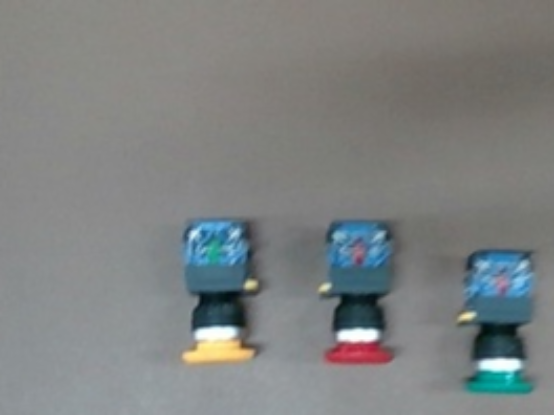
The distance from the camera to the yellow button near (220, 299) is 46 cm.
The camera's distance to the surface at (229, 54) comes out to 51 cm.
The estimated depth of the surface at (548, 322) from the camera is 47 cm.
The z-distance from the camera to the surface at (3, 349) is 49 cm.
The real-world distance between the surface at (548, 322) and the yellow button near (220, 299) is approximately 19 cm.
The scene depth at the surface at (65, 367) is 48 cm.
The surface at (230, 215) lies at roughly 49 cm from the camera.
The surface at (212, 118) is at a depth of 50 cm.
